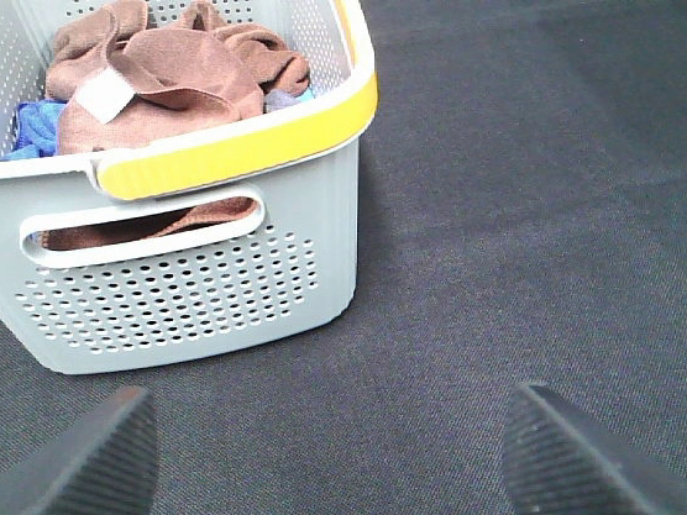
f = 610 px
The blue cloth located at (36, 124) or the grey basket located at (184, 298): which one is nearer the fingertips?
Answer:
The grey basket.
